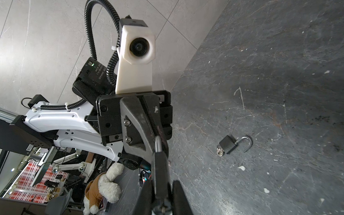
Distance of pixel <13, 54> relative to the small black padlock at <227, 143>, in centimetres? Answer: About 84.0 cm
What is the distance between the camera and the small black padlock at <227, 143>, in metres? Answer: About 0.328 m
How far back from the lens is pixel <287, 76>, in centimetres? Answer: About 30.6 cm
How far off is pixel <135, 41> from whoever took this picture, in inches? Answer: About 5.7 in
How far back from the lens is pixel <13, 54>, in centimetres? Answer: About 51.5 cm
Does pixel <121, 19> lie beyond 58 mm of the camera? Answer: Yep
